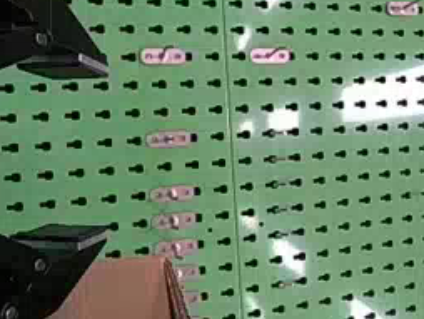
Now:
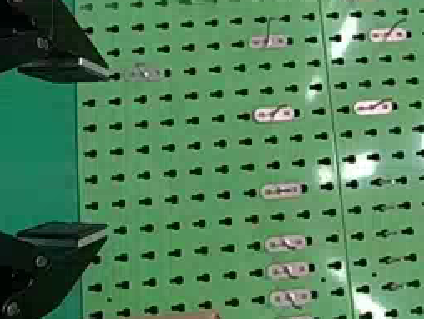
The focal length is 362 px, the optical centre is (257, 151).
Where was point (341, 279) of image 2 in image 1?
[228, 229]
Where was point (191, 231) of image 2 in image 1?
[67, 181]
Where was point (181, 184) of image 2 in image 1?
[53, 128]
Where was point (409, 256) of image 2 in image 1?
[296, 206]
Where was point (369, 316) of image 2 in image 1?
[255, 263]
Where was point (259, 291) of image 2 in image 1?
[143, 243]
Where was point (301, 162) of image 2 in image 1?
[191, 110]
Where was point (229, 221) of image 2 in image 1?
[111, 170]
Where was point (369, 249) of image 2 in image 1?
[258, 199]
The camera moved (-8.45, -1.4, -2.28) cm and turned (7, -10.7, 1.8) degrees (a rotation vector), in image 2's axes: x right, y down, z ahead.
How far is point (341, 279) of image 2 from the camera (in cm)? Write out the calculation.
Match in image 1: (228, 229)
Lens distortion: small
Without the rotation = (228, 229) rotated by (-7, 10.7, -1.8) degrees = (299, 277)
Parallax in x = 299 − 341 = -42 px
Pixels from centre = 299 − 257 = 42 px
Depth = (focal length × move right − pixels from centre × move ahead) ÷ parallax = (362 × (-8.45) − 42 × (-2.28)) ÷ (-42) = (-3058.9 − (-95.76)) ÷ (-42) = -2963.14 ÷ (-42) = 70.6 cm
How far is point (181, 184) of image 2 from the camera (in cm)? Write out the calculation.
Match in image 1: (53, 128)
Lens distortion: small
Without the rotation = (53, 128) rotated by (-7, 10.7, -1.8) degrees = (134, 177)
Parallax in x = 134 − 181 = -47 px
Pixels from centre = 134 − 257 = -123 px
Depth = (focal length × move right − pixels from centre × move ahead) ÷ parallax = (362 × (-8.45) − (-123) × (-2.28)) ÷ (-47) = (-3058.9 − 280.44) ÷ (-47) = -3339.34 ÷ (-47) = 71.0 cm
